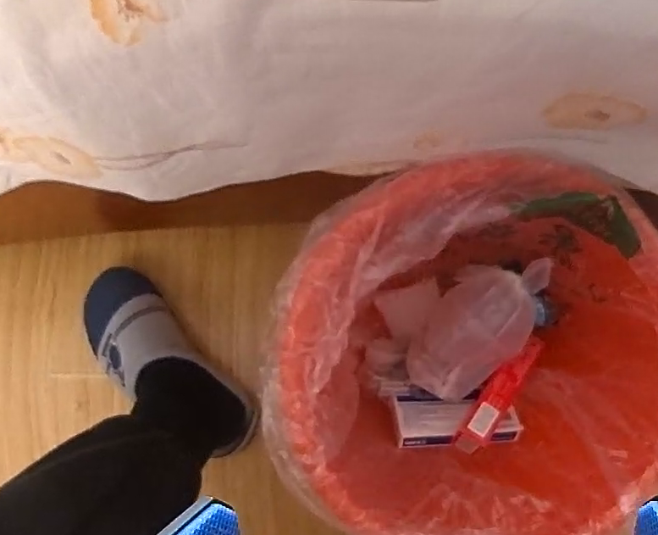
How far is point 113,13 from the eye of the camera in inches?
7.34

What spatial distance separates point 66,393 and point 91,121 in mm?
482

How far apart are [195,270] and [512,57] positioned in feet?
1.666

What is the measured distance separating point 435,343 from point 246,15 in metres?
0.376

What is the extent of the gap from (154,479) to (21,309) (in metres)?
0.439

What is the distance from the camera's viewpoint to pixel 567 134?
28.5cm

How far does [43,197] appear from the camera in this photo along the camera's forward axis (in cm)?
52.0

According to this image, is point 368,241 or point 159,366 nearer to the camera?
point 368,241

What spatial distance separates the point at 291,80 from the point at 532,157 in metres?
0.175

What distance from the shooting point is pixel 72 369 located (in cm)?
62.4

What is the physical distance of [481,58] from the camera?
21.6cm

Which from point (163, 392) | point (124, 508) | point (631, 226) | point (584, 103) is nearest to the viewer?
point (584, 103)

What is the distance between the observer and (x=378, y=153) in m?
0.328

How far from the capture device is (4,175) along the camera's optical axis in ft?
1.074

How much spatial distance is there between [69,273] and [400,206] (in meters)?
0.509

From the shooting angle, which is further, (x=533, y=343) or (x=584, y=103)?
(x=533, y=343)

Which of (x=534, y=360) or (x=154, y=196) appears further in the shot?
(x=534, y=360)

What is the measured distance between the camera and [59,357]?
62.8 cm

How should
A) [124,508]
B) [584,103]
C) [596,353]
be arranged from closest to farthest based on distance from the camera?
[584,103], [124,508], [596,353]

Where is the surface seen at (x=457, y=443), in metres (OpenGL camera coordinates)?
(0.124, -0.171, -0.479)

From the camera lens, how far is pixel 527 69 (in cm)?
22.0

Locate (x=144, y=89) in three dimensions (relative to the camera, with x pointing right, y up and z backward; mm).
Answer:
(-93, 90, -238)

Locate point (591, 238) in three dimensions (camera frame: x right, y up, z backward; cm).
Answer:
(20.9, 2.9, -38.4)
